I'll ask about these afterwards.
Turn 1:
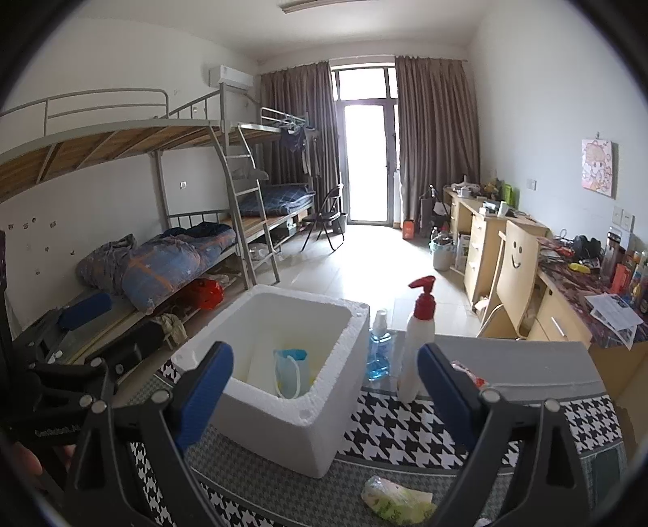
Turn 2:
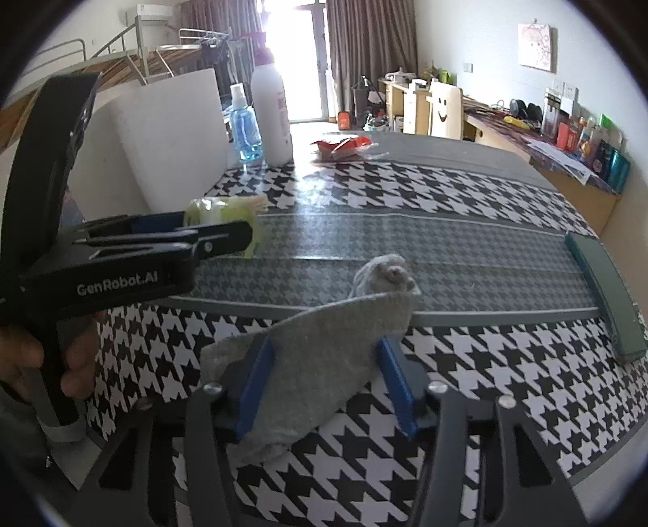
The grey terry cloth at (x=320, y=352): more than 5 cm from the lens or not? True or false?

true

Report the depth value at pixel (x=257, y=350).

10 cm

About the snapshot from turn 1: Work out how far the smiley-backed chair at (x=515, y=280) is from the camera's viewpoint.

85 cm

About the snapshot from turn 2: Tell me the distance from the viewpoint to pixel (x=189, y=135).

21 cm

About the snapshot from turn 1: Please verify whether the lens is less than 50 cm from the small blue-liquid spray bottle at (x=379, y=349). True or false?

true

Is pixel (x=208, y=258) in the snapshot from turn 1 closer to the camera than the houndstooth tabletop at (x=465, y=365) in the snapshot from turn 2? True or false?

false

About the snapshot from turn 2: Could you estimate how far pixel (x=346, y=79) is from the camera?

245 cm

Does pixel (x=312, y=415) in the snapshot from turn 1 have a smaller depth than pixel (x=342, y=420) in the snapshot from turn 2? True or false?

false

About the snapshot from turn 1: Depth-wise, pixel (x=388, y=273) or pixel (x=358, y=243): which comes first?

pixel (x=388, y=273)

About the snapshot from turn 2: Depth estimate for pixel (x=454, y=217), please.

20 cm

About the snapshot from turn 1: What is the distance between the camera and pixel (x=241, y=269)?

207 cm

